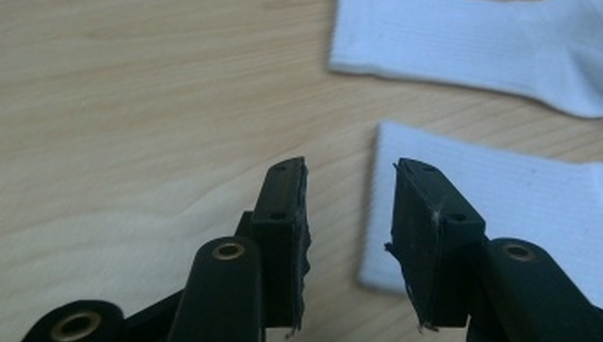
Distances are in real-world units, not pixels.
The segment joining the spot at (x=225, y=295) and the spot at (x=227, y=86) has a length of 14 cm.
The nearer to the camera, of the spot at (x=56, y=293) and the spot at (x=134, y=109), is the spot at (x=56, y=293).
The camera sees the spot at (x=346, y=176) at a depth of 16 cm.
